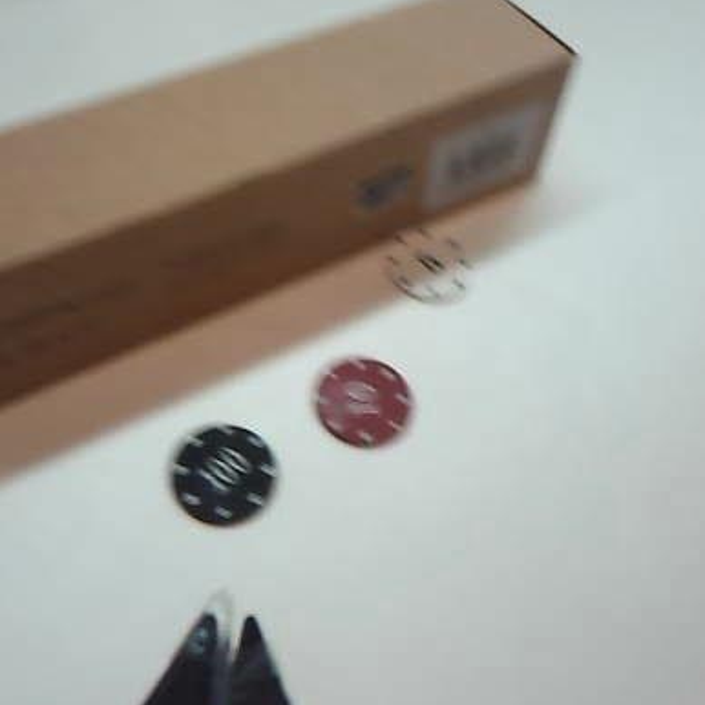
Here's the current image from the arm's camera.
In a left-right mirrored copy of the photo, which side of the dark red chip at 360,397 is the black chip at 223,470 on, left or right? right
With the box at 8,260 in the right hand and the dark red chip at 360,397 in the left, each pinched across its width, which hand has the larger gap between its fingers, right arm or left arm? right arm
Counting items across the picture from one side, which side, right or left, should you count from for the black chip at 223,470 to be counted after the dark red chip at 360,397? right
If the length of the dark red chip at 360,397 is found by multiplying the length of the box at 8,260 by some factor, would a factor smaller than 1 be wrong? no
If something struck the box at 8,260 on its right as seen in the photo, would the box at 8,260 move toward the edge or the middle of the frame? the edge
